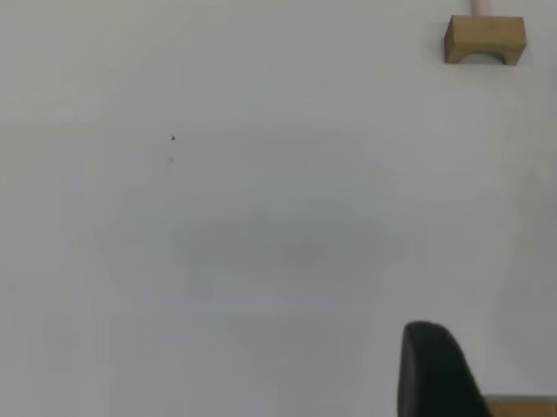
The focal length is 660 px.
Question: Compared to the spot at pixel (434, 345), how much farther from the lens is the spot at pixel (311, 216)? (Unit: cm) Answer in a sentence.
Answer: From the viewpoint, the spot at pixel (311, 216) is farther than the spot at pixel (434, 345) by approximately 41.0cm.

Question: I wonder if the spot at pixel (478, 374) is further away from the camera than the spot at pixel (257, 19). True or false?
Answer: false

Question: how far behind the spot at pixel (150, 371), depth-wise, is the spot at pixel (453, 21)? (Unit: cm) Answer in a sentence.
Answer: Taking the spot at pixel (150, 371) as the reference, the spot at pixel (453, 21) is farther away by 9.7cm.

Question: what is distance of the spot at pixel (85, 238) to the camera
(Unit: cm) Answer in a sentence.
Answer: The camera is separated from the spot at pixel (85, 238) by 51.7cm.

